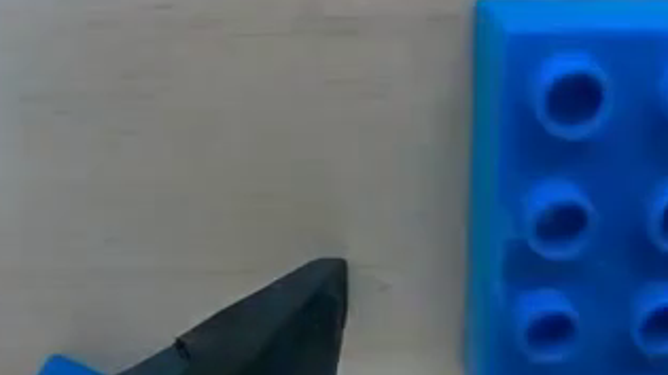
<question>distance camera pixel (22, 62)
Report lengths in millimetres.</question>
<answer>about 99 mm</answer>
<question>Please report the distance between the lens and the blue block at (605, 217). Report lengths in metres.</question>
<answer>about 0.081 m</answer>
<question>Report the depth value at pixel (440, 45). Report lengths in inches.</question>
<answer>about 3.7 in</answer>
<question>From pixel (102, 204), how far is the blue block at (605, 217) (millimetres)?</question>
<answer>about 71 mm</answer>
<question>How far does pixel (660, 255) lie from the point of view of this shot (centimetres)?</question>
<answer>about 8.3 cm</answer>
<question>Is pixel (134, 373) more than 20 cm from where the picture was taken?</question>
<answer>nope</answer>
